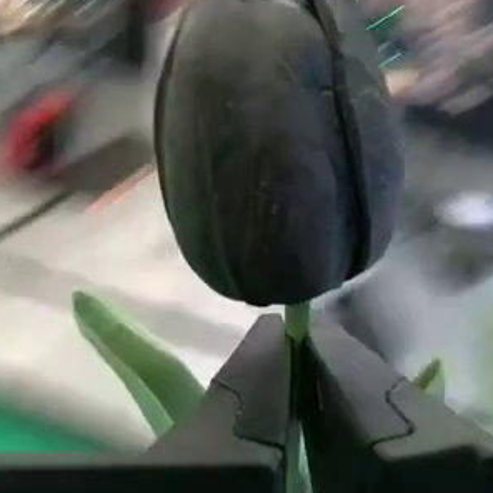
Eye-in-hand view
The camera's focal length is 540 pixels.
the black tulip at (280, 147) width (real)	0.039 meters.
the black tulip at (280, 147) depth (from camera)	0.079 meters.
